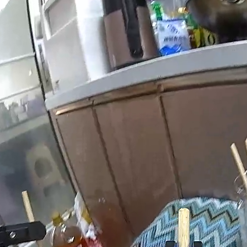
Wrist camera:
Input: As seen in the photo, which lies farther from the camera: the spot at pixel column 1, row 117 or the spot at pixel column 156, row 196?
Output: spot at pixel column 1, row 117
Input: Compute the depth of the spot at pixel column 204, row 58 in camera coordinates. Report lengths in centimetres.
Output: 44.0
Input: depth from camera for the spot at pixel column 24, row 217
Report lengths in centimetres.
Output: 104.0
Input: The spot at pixel column 230, row 188 and the spot at pixel column 9, row 124: which one is nearer to the camera?
Output: spot at pixel column 230, row 188
